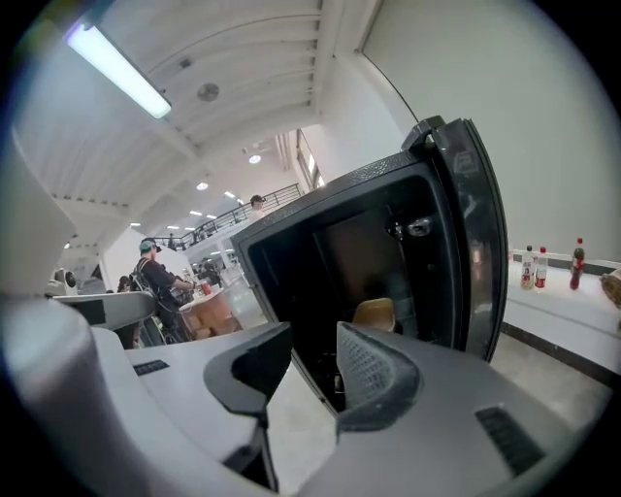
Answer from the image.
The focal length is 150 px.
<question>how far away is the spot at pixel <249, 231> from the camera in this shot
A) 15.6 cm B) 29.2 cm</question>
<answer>B</answer>
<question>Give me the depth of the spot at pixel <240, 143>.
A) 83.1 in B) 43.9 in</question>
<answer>A</answer>
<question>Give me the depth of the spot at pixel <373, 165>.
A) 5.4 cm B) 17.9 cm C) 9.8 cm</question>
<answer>B</answer>
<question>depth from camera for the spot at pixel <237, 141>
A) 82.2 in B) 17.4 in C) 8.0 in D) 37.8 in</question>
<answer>A</answer>
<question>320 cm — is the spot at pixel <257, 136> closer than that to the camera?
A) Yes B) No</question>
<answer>A</answer>
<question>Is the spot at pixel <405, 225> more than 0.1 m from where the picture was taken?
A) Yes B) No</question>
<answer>A</answer>
